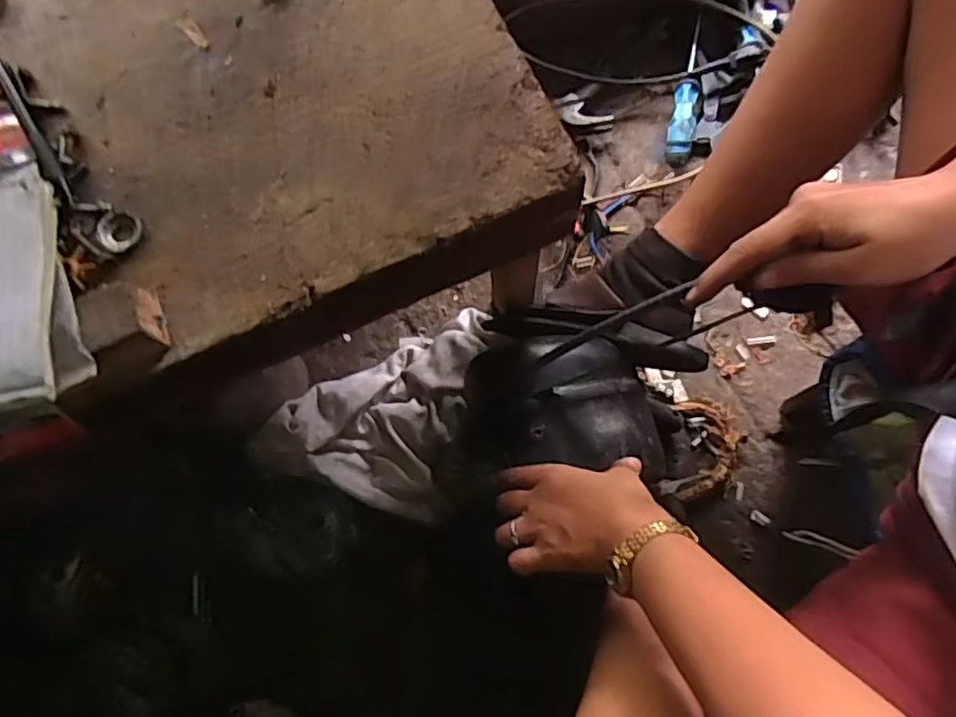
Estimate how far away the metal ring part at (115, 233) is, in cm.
41.9
